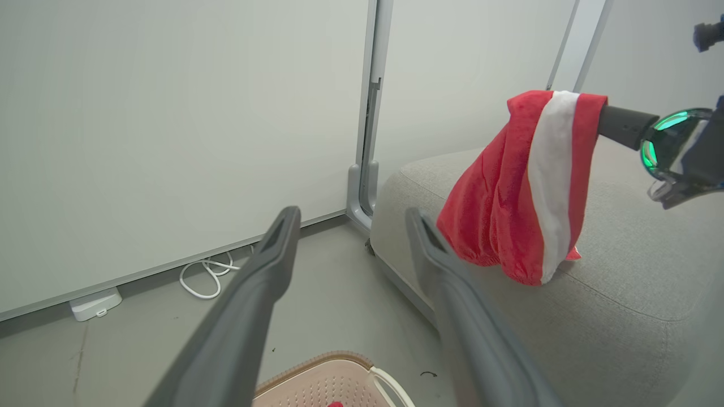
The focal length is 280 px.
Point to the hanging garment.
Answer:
(526, 187)

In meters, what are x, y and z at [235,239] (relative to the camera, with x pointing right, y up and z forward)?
(-0.346, -0.122, 0.754)

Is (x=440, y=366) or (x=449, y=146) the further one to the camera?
(x=449, y=146)

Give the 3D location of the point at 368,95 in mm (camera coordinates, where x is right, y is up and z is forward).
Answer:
(21, 294, 815)

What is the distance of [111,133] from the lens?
0.50 meters

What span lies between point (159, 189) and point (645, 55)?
1.71 m

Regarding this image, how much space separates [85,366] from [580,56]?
1.96m

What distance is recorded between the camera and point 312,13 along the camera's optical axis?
0.62 metres

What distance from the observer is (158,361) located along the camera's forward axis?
53.7cm

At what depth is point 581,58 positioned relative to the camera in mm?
1218

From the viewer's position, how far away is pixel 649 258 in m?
0.37

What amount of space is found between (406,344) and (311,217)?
457 mm

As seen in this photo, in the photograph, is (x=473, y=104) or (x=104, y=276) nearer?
(x=104, y=276)

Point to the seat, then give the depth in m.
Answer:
[623, 272], 0.346 m

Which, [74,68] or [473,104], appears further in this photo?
[473,104]

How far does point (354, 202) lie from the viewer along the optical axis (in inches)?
37.69

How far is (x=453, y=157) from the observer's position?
68.0 cm

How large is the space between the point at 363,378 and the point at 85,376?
0.55m

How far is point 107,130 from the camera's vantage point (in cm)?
49.8
